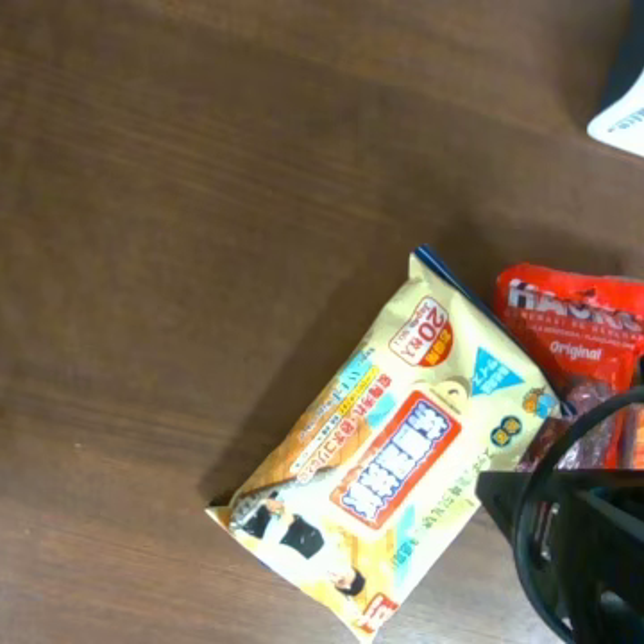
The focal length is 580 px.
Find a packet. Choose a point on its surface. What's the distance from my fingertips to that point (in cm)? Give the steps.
Where the fingertips would meet: pixel (267, 528), depth ≈ 9.5 cm
Packet: pixel (353, 507), depth ≈ 34.5 cm
Ahead = object depth - fingertip depth = 34.5 - 9.5 = 25.0 cm
Right of the fingertips ≈ 4.8 cm
Down from the fingertips ≈ 7.6 cm
Straight-line distance = √(ahead² + right² + down²) = √(25.0² + 4.8² + 7.6²) = 26.6 cm
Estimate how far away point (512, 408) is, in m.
0.339
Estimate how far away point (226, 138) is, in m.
0.370
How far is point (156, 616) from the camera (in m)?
0.375
